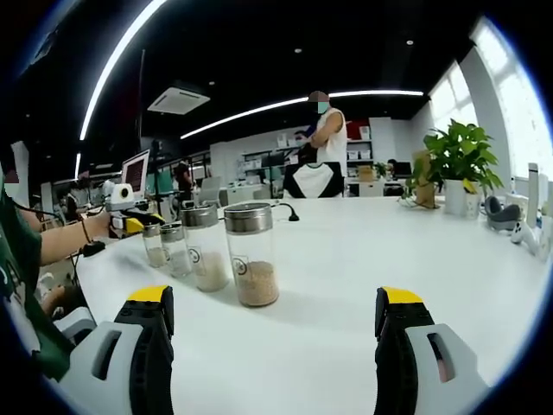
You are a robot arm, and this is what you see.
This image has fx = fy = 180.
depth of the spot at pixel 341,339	13 cm
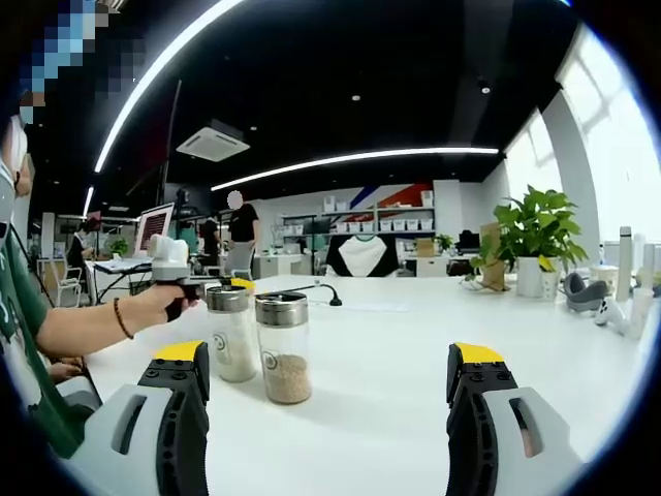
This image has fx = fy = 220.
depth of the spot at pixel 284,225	546 cm
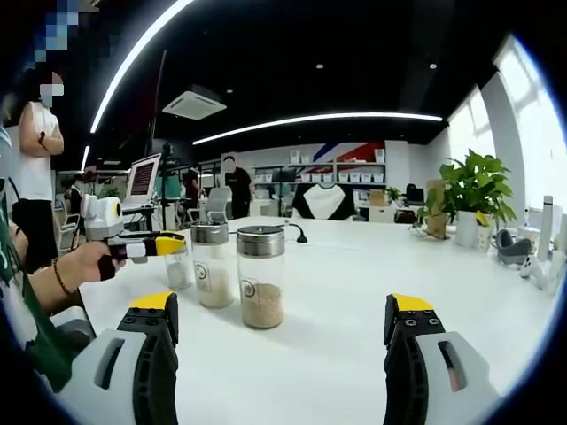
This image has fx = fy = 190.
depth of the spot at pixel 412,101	247 cm
